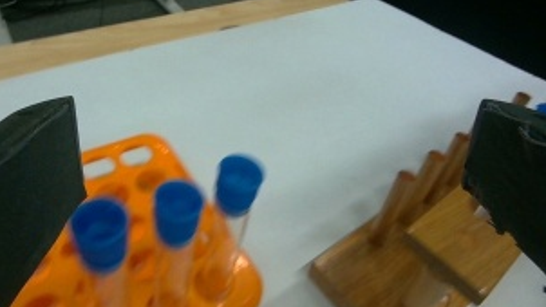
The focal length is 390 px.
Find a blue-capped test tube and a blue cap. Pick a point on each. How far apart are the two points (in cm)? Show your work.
Blue-capped test tube: at (241, 174), depth: about 13.6 cm
Blue cap: at (178, 194), depth: about 12.6 cm
Gap across the image: about 2.1 cm
Depth gap = 13.6 - 12.6 = 1.0 cm
Total distance = sqrt(gap across the image^2 + depth gap^2) = sqrt(2.1^2 + 1.0^2) = 2.3 cm
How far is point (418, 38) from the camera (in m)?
0.521
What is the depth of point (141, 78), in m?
0.378
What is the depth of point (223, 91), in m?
0.377
